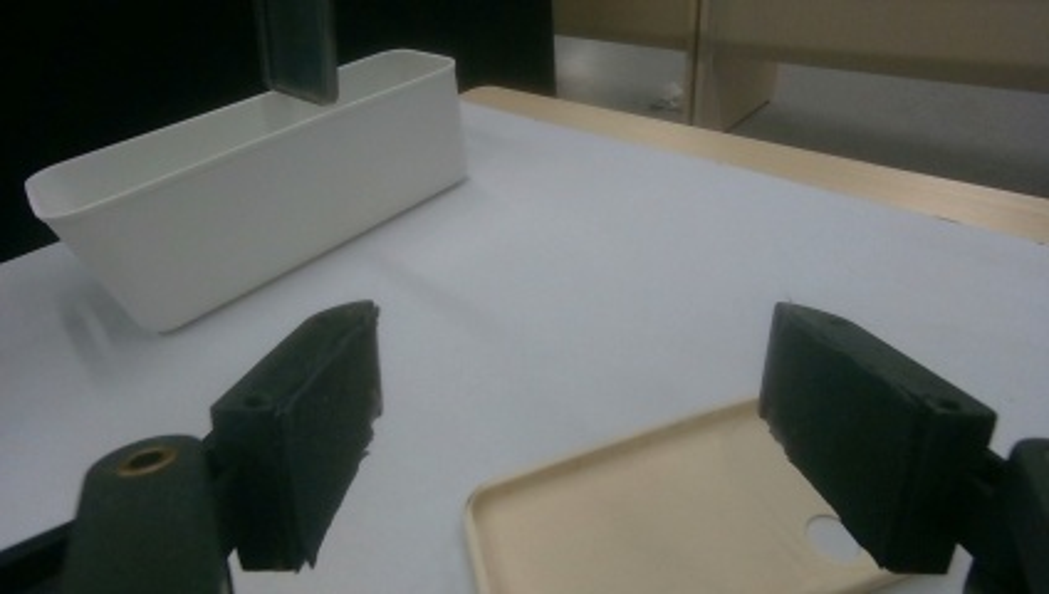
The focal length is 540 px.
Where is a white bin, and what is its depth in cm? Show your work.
Position in the image: (194, 209)
Edges: (80, 258), (459, 128)
Span in the image = sqrt((459 - 80)**2 + (258 - 128)**2) = 401 px
Real span ~ 25.7 cm
Distance from the camera = focal length * real span / span in the image = 540 * 25.7 / 401 = 34.6 cm
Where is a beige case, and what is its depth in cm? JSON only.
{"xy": [684, 511], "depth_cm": 21.3}
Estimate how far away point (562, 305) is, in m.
0.321
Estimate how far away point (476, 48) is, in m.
1.282
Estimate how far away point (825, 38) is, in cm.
145.2
